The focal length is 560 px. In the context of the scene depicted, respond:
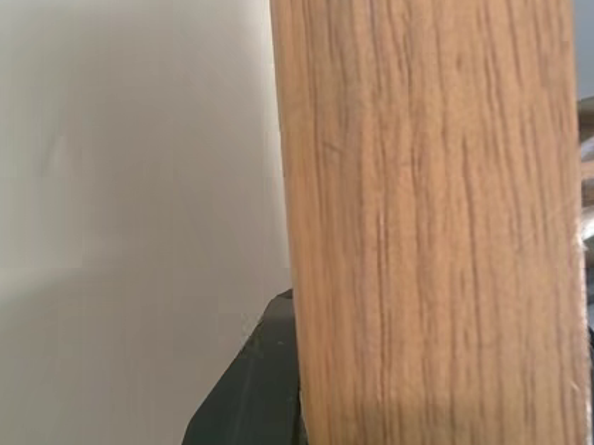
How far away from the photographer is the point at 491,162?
53 millimetres

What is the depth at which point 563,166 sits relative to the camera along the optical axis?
0.05 m

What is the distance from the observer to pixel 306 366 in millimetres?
57

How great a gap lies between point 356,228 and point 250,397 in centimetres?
2.6

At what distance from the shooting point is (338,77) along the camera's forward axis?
5.5 centimetres

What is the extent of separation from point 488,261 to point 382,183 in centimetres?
1.3

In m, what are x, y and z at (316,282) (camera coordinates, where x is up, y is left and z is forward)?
(-0.006, -0.002, 0.056)

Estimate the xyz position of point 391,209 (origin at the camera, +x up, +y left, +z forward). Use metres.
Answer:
(0.001, -0.009, 0.054)

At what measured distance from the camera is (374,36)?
0.179 ft

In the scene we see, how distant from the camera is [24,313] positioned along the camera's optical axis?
0.11 m

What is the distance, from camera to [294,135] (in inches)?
2.24

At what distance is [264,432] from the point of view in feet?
0.20

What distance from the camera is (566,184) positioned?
5.3cm

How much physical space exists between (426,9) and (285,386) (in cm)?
4.5

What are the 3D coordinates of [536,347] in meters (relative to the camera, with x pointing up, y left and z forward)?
(-0.012, -0.023, 0.052)
